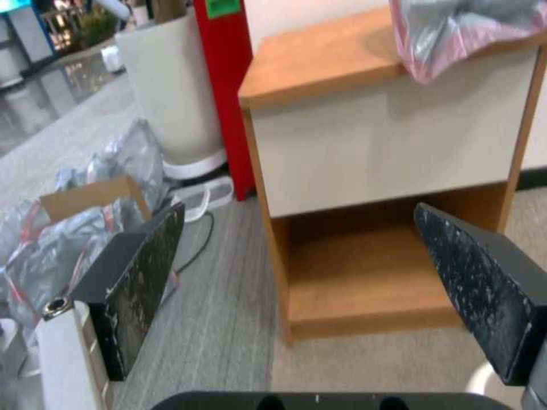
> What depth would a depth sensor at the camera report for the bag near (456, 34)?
roughly 29.7 cm
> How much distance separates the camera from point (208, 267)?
roughly 84.3 cm
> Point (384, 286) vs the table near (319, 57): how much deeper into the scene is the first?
roughly 16.6 cm
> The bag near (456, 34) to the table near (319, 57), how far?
roughly 18.3 cm
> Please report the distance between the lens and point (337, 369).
roughly 56.9 cm
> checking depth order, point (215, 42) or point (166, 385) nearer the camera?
point (166, 385)
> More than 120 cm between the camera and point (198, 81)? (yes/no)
no
